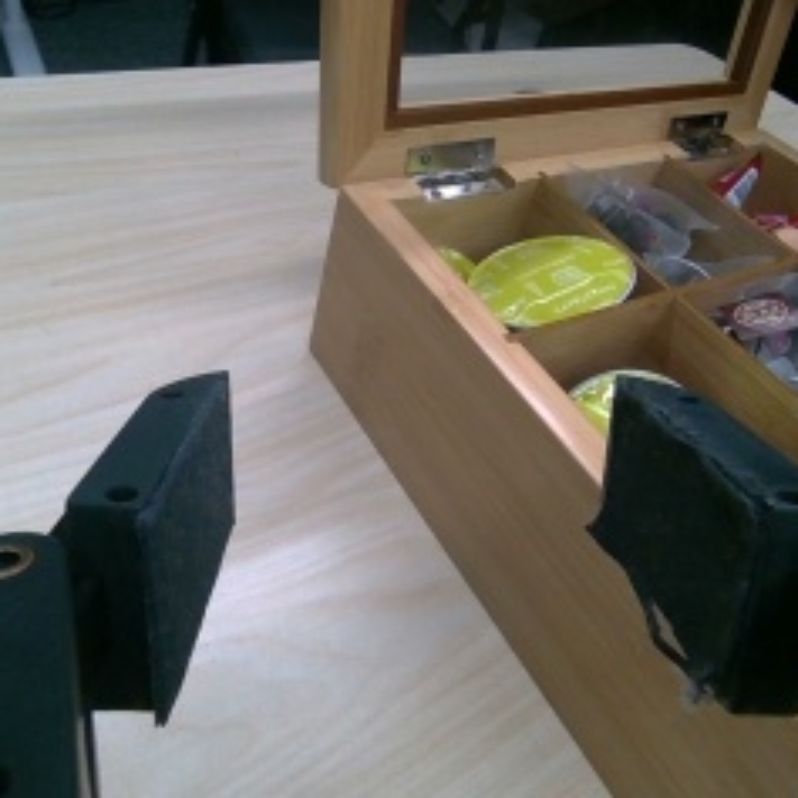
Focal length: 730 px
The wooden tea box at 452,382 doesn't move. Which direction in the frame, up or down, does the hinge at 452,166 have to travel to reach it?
down

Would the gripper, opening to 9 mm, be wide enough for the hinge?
no

